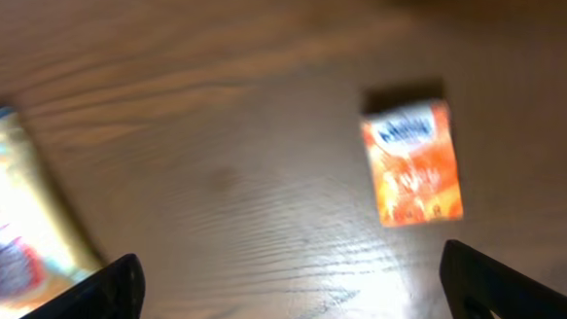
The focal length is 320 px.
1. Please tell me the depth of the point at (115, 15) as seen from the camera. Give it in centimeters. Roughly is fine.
I'd estimate 24 cm.
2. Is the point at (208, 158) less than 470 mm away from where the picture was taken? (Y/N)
Y
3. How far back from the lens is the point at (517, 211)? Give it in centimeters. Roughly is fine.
Looks like 22 cm.
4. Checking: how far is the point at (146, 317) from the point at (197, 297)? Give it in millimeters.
Just about 67 mm.
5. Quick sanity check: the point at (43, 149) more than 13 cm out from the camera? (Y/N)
Y
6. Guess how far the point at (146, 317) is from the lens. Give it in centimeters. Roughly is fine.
Roughly 31 cm from the viewpoint.
